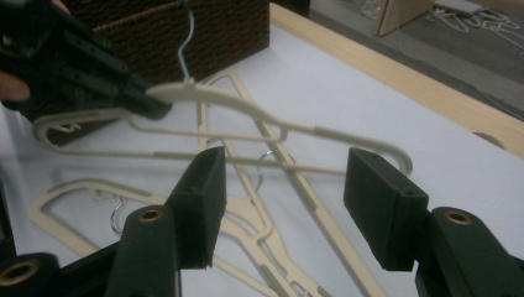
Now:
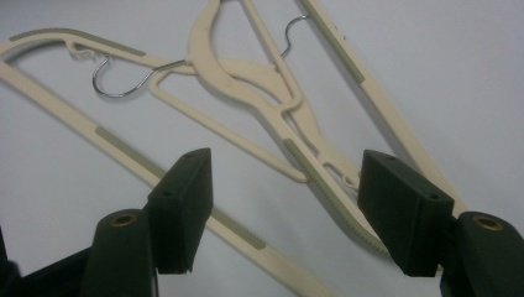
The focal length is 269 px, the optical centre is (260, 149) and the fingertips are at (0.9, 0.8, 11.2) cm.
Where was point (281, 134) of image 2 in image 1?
[257, 260]
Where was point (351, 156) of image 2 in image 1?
[312, 273]
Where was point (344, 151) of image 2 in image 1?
[306, 269]
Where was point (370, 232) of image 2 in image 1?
out of view
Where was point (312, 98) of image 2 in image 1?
[280, 226]
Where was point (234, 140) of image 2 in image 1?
[223, 267]
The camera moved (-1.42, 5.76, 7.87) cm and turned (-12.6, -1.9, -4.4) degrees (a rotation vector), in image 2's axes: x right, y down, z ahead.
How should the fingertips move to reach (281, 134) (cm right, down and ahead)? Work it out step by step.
Match in image 1: (257, 260)
Lens distortion: small
Corrected for the turn = (257, 260) rotated by (12.6, 1.9, 4.4) degrees = (260, 195)
Parallax in y = 195 - 134 = 61 px
Pixels from centre = 195 - 149 = 46 px
Depth = (focal length * move down - pixels from centre * move ahead) / parallax = (269 * 5.76 - 46 * 7.87) / 61 = (1549.44 - 362.02) / 61 = 1187.42 / 61 = 19.5 cm
Right of the camera = (x - centre x) * depth / focal length = (281 - 260) * 19.5 / 269 = 1.5 cm
Down from the camera = (y - centre y) * depth / focal length = (134 - 149) * 19.5 / 269 = -1.1 cm
Offset = (right, down, depth) - fingertips = (1.5, -1.1, 19.5) - (0.9, 0.8, 11.2) = (0.6, -1.9, 8.3) cm
Would closing now pinch that exact spot? no
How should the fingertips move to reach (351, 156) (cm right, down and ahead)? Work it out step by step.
Match in image 1: (312, 273)
Lens distortion: small
Corrected for the turn = (312, 273) rotated by (12.6, 1.9, 4.4) degrees = (310, 211)
Parallax in y = 211 - 156 = 55 px
Pixels from centre = 211 - 149 = 62 px
Depth = (focal length * move down - pixels from centre * move ahead) / parallax = (269 * 5.76 - 62 * 7.87) / 55 = (1549.44 - 487.94) / 55 = 1061.5 / 55 = 19.3 cm
Right of the camera = (x - centre x) * depth / focal length = (351 - 260) * 19.3 / 269 = 6.5 cm
Down from the camera = (y - centre y) * depth / focal length = (156 - 149) * 19.3 / 269 = 0.5 cm
Offset = (right, down, depth) - fingertips = (6.5, 0.5, 19.3) - (0.9, 0.8, 11.2) = (5.6, -0.3, 8.1) cm
Would closing now pinch that exact spot? no
